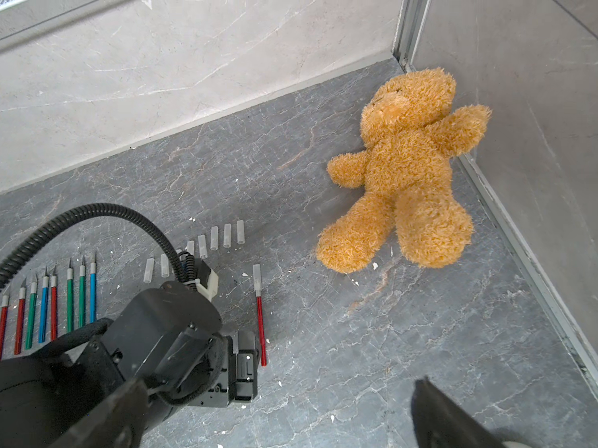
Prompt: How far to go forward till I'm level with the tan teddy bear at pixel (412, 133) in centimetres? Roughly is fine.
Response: 34 cm

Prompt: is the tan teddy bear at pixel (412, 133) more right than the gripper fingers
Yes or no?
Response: Yes

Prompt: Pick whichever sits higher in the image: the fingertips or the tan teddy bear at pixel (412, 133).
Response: The tan teddy bear at pixel (412, 133)

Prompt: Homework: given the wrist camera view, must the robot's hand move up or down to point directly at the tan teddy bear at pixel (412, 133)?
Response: Up

